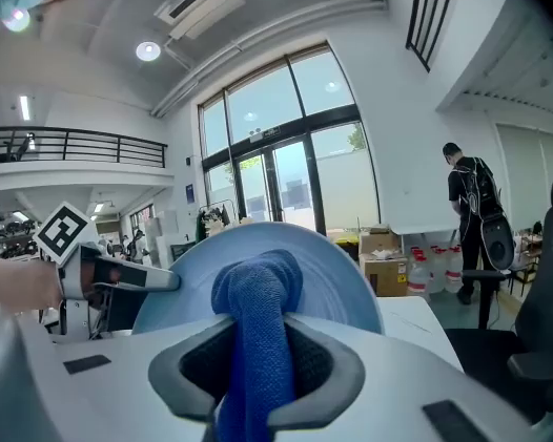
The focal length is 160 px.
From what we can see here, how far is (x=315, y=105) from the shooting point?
2.611m

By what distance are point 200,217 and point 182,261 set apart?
10.923ft

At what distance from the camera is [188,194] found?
358.0 centimetres

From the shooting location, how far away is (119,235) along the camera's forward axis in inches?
187.45

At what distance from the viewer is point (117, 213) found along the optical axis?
4797mm

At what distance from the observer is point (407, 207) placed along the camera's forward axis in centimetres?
190.2

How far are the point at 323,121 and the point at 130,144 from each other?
4.607 m

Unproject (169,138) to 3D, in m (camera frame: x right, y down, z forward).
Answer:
(-3.047, -2.505, 3.792)

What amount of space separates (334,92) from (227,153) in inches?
97.70

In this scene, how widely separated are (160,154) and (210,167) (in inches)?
73.83

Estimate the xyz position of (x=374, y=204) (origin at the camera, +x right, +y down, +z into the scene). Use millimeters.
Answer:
(1562, -282, 2349)

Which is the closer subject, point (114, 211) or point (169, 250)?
point (169, 250)

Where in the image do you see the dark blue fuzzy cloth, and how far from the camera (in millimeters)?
[257,292], 82 millimeters

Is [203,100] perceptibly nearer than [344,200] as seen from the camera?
No

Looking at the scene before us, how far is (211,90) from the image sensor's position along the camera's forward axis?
326.1 cm

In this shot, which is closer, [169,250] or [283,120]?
[283,120]

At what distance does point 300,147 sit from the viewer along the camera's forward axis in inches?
110.39

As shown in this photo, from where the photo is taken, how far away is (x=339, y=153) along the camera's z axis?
2.560 m
